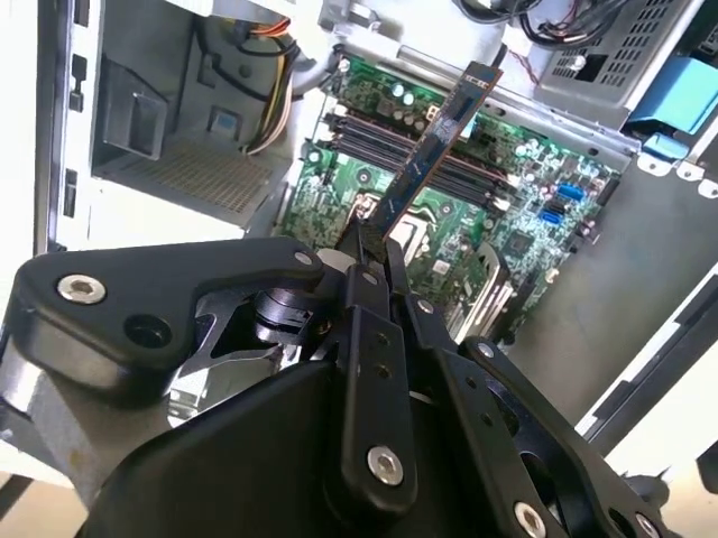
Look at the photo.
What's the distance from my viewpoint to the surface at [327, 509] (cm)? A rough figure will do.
About 6 cm.
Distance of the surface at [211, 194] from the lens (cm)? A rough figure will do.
About 26 cm.
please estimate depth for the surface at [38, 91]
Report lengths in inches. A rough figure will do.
About 8 in.
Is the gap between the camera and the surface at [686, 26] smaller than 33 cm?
Yes.
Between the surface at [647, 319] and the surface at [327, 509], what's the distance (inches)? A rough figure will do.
About 12 in.
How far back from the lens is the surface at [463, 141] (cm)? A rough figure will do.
About 34 cm.
